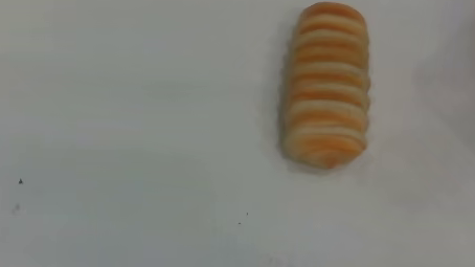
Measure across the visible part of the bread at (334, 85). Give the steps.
Actual size ≈ 6.5 cm
Endpoints: (283, 85), (369, 85)
Size in pixels = 369 - 283 = 86 px
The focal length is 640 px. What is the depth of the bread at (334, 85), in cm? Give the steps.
Depth = focal length * actual size / size in pixels = 640 * 6.5 / 86 = 48.4 cm
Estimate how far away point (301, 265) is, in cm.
47.0
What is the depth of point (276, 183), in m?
0.495
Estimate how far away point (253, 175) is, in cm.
49.6
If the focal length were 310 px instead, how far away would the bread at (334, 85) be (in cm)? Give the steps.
Depth = focal length * actual size / size in pixels = 310 * 6.5 / 86 = 23.4 cm
